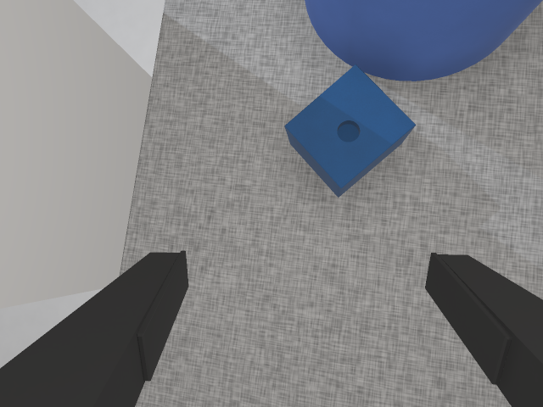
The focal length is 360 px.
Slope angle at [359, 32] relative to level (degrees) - 89 degrees
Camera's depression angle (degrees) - 79 degrees
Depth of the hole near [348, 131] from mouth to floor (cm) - 0.7 centimeters
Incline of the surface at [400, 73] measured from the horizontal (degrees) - 88 degrees
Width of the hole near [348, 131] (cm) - 1.5 centimeters
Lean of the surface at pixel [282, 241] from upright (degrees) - 90 degrees
